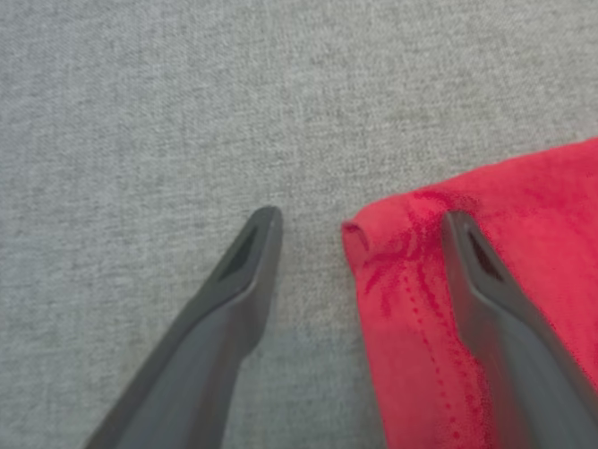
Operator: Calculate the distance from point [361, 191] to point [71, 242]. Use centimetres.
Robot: 7.1 cm
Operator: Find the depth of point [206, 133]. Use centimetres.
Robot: 11.1 cm
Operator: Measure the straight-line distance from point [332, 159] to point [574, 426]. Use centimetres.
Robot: 7.1 cm
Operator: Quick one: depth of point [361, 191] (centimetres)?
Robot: 10.0 cm
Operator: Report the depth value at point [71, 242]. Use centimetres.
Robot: 11.1 cm
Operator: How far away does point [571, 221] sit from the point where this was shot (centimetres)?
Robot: 9.2 cm
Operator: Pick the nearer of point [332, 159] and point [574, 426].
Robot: point [574, 426]
